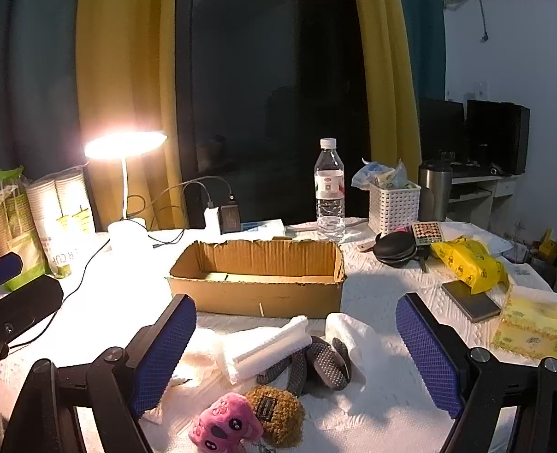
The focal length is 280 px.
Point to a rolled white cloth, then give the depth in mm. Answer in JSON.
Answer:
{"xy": [346, 330], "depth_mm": 289}

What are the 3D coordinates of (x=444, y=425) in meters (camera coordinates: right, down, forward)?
(0.164, 0.207, 0.200)

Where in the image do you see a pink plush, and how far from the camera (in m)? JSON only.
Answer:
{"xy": [221, 420], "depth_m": 0.206}

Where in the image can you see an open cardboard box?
(258, 279)

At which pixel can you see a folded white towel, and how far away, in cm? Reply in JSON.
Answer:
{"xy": [267, 349], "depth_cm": 28.7}

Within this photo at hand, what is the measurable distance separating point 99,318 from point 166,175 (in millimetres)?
489

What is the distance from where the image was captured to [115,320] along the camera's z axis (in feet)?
1.277

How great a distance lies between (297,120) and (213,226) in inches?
26.15

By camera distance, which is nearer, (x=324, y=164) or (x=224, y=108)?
(x=324, y=164)

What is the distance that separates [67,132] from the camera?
0.602 m

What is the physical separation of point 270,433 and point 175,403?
120mm

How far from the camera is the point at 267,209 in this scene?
1163 mm

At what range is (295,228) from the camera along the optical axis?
27.29 inches

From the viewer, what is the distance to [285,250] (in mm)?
489

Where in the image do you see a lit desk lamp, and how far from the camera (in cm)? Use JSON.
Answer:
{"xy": [124, 145], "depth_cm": 43.1}

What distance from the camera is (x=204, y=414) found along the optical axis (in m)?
0.216

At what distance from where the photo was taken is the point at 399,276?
46.8cm

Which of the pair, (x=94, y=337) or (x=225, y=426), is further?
(x=94, y=337)

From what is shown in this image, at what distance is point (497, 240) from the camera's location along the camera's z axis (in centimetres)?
45.7

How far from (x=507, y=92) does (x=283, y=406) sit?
88.98 inches

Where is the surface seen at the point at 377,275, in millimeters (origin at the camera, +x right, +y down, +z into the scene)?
(176, 89, 481)

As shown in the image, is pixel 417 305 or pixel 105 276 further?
pixel 105 276

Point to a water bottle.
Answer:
(329, 187)
